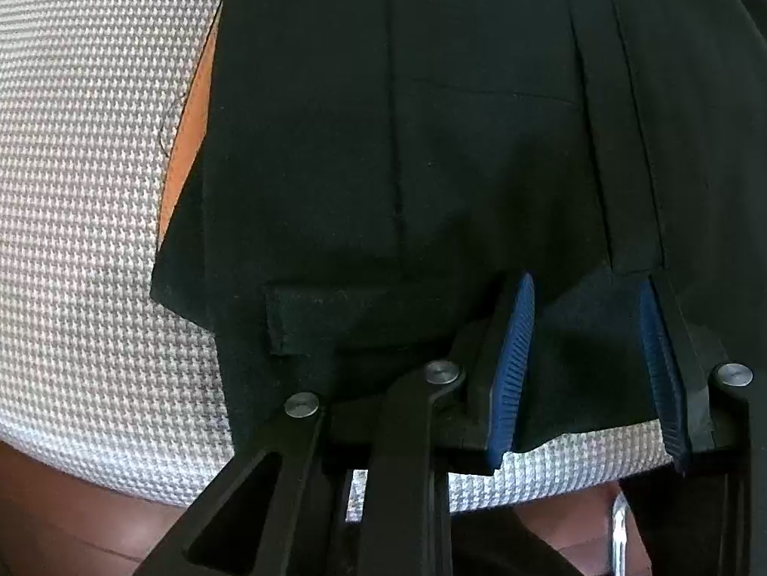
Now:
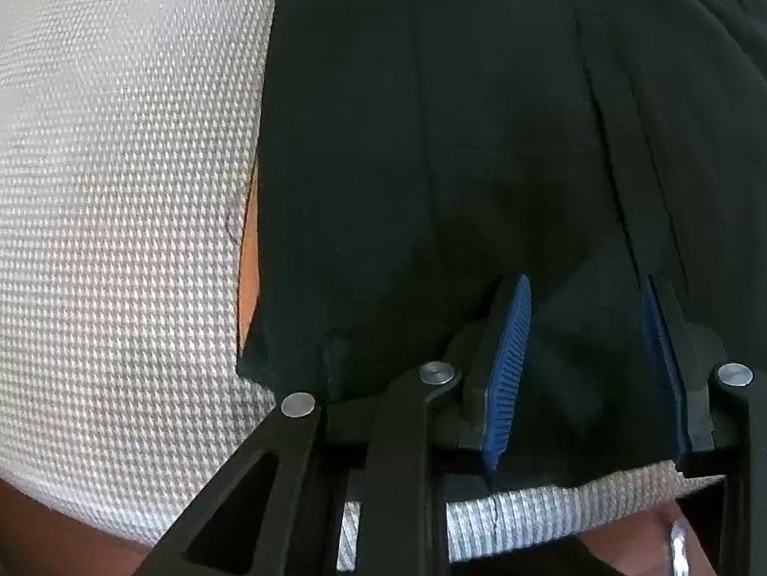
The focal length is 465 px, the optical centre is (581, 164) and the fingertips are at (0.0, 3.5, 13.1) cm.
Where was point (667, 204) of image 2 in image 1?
[649, 162]
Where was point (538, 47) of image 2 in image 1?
out of view
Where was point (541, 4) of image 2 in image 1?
out of view
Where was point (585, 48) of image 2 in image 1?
out of view
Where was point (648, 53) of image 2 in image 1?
[640, 6]
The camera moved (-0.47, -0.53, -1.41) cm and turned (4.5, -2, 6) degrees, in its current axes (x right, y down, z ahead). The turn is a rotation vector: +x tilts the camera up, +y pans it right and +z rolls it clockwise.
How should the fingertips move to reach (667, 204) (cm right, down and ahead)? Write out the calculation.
Match in image 1: (649, 162)
Lens distortion: too large to triangulate
Depth by eye ≈ 15.6 cm
Right of the camera = (x - centre x) · depth / focal length = (667 - 581) · 15.6 / 465 = 2.9 cm
Down from the camera = (y - centre y) · depth / focal length = (204 - 164) · 15.6 / 465 = 1.3 cm
Offset = (right, down, depth) - fingertips = (2.9, 1.3, 15.6) - (0.0, 3.5, 13.1) = (2.9, -2.2, 2.5) cm
If I closed now, would that point be between the fingertips? no
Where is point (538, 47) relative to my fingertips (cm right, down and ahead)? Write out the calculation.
Match in image 1: out of view, so can't triangulate
Depth by eye ≈ 15.2 cm
Right of the camera = (x - centre x) · depth / focal length = (538 - 581) · 15.2 / 465 = -1.4 cm
Down from the camera = (y - centre y) · depth / focal length = (47 - 164) · 15.2 / 465 = -3.8 cm
Offset = (right, down, depth) - fingertips = (-1.4, -3.8, 15.2) - (0.0, 3.5, 13.1) = (-1.4, -7.3, 2.1) cm
If I closed now, would that point be between the fingertips? no
